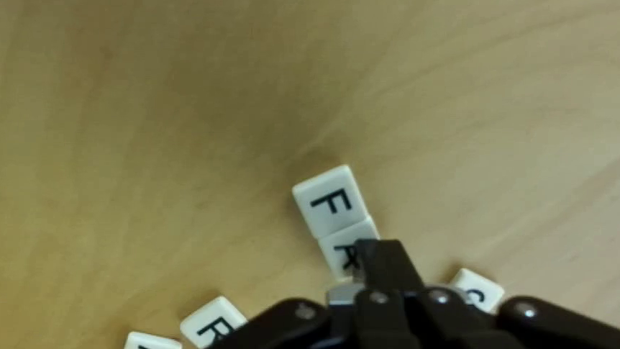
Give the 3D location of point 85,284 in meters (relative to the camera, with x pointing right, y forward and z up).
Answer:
(-0.072, 0.164, -0.035)

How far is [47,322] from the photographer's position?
168 mm

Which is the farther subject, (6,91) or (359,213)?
(359,213)

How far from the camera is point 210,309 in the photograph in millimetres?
170

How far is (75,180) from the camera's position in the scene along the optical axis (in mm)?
150

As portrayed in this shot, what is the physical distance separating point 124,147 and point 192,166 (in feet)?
0.065

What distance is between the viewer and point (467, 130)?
0.162 meters

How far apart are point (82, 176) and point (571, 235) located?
0.523ft

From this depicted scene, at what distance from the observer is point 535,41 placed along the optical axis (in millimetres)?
154

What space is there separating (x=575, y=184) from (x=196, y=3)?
12.9 centimetres

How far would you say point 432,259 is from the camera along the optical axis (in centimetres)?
17.9

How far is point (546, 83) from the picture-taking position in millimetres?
159

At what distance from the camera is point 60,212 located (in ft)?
0.504

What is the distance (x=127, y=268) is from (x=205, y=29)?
78 millimetres

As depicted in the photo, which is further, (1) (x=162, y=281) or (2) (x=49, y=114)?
(1) (x=162, y=281)

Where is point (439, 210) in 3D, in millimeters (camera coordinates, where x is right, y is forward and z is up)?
(41, 171, -12)

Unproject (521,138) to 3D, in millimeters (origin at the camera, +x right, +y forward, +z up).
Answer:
(64, 165, 11)

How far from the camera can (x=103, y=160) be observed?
14.9 centimetres

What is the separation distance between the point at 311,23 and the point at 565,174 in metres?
0.095

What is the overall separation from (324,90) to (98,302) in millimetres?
100

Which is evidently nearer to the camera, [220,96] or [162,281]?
[220,96]
